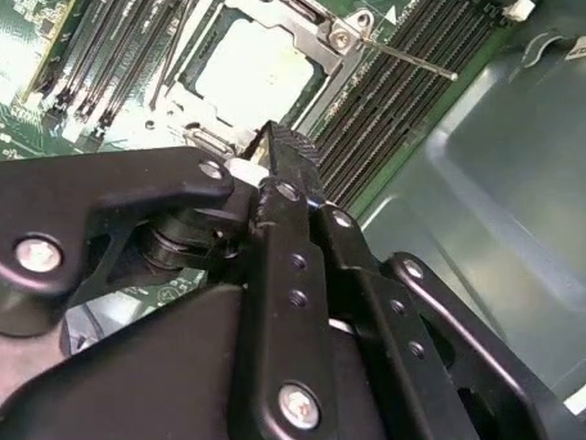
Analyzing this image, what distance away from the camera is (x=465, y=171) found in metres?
0.236

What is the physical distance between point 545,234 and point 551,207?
11 millimetres

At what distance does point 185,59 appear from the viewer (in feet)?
0.736

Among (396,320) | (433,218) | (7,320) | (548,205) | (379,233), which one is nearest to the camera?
(7,320)

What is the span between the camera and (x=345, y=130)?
10.09 inches

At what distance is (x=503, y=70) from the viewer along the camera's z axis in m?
0.247

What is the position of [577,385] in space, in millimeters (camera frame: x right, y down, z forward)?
(74, 43, 143)

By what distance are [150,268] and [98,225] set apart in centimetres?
2.7

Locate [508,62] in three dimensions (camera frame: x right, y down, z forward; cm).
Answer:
(10.2, -7.5, 24.5)

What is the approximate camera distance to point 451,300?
123 mm

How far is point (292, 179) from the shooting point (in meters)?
0.143

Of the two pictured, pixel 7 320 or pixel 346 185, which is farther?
pixel 346 185

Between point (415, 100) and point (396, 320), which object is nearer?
point (396, 320)

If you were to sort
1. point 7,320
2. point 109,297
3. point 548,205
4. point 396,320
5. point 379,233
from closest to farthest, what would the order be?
point 7,320, point 396,320, point 548,205, point 379,233, point 109,297

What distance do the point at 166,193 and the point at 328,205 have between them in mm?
56

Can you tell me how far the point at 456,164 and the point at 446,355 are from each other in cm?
14.7

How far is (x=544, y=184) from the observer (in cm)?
19.7

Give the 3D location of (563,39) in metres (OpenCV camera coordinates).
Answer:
(0.114, -0.076, 0.219)

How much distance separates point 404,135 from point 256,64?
0.084m

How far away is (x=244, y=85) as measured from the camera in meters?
0.230

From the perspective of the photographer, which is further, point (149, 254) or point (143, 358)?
point (149, 254)

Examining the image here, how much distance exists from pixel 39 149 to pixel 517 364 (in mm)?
224

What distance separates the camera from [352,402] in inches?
3.25
